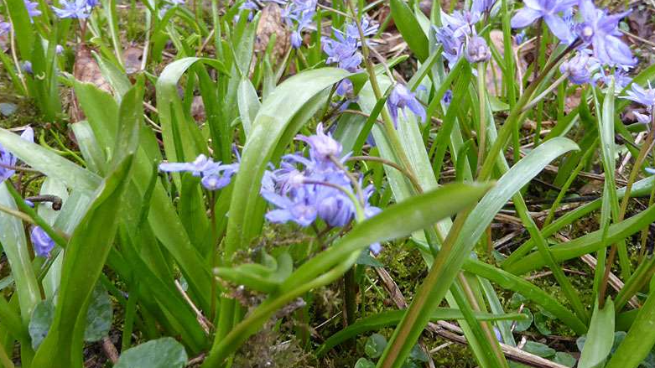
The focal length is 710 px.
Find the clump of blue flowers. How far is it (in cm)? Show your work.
Location: (316, 185)
Opposite edges: (262, 180), (373, 190)
Span in the image = sqrt((373 - 262)^2 + (190 - 180)^2) = 111 px
True span ≈ 3.6 cm
Depth = focal length * true span / span in the image = 710 * 3.6 / 111 = 23.0 cm
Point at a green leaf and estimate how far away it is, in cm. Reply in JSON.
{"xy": [86, 258], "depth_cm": 24.0}
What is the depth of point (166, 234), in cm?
28.0
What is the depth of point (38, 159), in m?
0.280
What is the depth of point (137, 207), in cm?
27.4
